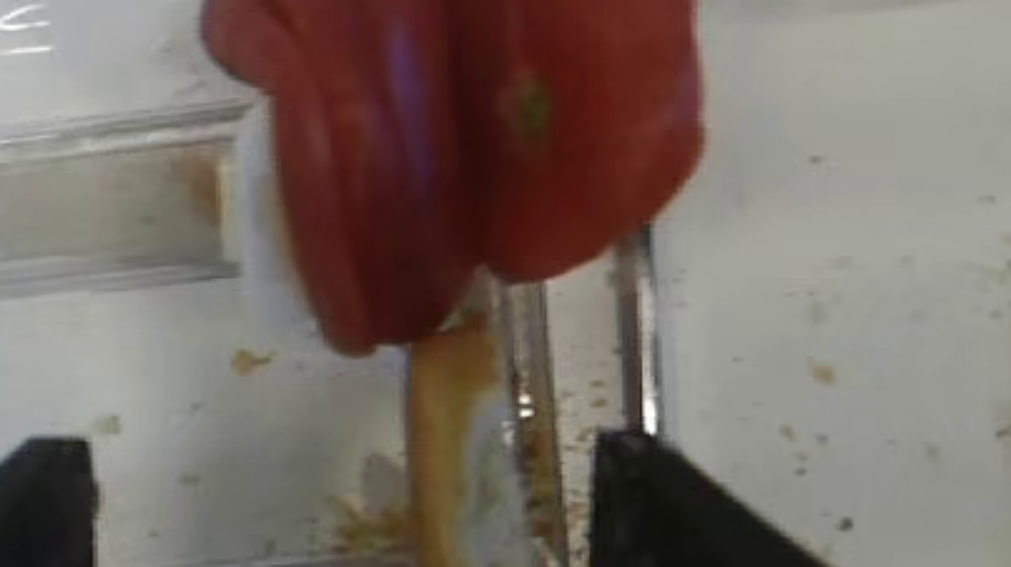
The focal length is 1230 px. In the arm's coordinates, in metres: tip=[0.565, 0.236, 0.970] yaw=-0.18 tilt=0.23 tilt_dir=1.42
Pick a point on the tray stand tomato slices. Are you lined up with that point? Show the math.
Tray stand tomato slices: pixel (457, 109)
Going straight down, the gripper lands at: (338, 325)
Error right in the image ≈ 0.021 m
Error up in the image ≈ 0.036 m
Image right, in the arm's axes = (cos(yaw), sin(yaw)) = (cos(-0.18), sin(-0.18)) = (0.984, -0.179)
Image up, in the arm's axes = (-sin(yaw), cos(yaw)) = (0.179, 0.984)
Move = error right × image right + error up × image up = 0.021 × (0.984, -0.179) + 0.036 × (0.179, 0.984) = (0.027, 0.032) m
Target = tip + move = (0.565, 0.236) + (0.027, 0.032) = (0.592, 0.268) m
Length of the move = √(0.027² + 0.032²) = 0.042 m
Lined up (within 0.02 m)? 0.042 ≥ 0.02, so no
